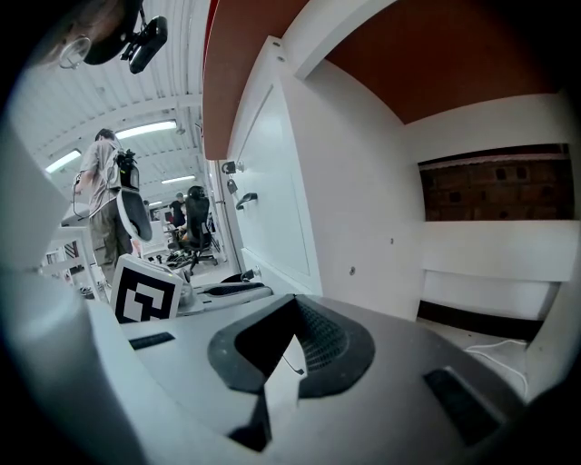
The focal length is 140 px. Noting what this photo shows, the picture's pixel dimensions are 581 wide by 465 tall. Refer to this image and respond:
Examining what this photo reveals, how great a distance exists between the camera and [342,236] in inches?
4.32

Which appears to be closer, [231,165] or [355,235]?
[355,235]

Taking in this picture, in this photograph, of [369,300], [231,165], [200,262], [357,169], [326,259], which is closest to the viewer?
[326,259]

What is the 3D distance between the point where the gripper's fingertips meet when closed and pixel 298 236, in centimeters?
4.9

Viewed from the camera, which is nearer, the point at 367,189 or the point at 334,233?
the point at 334,233

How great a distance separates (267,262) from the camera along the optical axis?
20.4 cm

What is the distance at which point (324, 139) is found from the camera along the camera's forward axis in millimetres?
100

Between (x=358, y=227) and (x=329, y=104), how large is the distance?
0.12m

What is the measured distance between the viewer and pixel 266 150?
0.420 ft

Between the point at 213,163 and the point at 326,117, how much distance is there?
92.9cm

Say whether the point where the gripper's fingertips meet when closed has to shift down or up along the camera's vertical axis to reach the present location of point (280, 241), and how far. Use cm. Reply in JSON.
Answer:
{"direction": "up", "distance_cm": 4.1}

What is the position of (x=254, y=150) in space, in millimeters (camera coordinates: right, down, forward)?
(-49, -100, 156)

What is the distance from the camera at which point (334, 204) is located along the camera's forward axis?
0.10 metres

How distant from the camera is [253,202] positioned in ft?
0.66

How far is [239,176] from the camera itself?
253mm

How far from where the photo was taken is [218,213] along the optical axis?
816 millimetres

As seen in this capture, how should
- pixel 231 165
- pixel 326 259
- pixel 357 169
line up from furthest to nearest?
pixel 231 165, pixel 357 169, pixel 326 259

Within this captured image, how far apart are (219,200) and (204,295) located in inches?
31.59

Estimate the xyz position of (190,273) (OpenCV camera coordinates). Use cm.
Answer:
(-134.6, 57.7, 149.5)

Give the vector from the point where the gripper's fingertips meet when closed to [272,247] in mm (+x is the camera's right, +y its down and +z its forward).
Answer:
(-19, -31, 61)

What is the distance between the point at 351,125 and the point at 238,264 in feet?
3.10

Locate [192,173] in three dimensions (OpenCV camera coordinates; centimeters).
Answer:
(-361.3, -201.6, 402.8)

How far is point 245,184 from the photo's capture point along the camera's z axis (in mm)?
223

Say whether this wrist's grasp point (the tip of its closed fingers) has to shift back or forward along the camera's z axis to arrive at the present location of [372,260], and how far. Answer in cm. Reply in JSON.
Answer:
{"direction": "forward", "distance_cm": 2.9}

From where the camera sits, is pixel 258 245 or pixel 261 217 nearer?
pixel 261 217

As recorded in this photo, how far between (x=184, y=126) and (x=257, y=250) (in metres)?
3.83

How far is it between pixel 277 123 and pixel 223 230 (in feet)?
2.82
